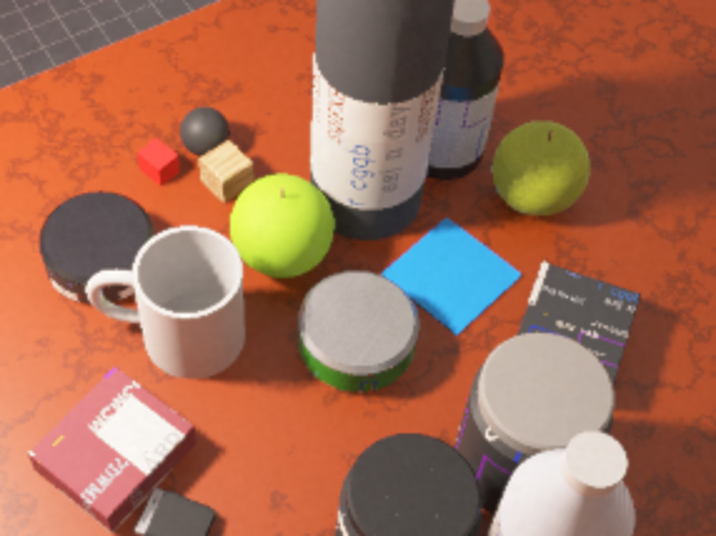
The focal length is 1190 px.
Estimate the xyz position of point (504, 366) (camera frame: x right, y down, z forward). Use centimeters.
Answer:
(8.9, 6.1, 73.7)

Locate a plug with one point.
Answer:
(176, 522)

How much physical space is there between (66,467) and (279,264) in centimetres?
20.8

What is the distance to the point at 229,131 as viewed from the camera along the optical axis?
3.095 feet

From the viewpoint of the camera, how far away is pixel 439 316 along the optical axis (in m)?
0.882

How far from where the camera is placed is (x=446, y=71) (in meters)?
0.865

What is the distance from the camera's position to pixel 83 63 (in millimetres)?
1007

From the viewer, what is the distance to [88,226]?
87.0cm

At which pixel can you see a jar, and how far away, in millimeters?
(531, 407), 723 millimeters

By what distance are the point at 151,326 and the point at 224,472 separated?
111 millimetres

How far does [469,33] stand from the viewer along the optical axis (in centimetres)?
84.8

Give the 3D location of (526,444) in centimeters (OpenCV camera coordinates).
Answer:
(9.9, 10.4, 71.1)

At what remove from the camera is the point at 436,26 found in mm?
751

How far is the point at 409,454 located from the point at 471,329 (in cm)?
18.8

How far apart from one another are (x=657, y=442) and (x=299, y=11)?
48.2 centimetres

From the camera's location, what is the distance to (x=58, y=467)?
770 mm
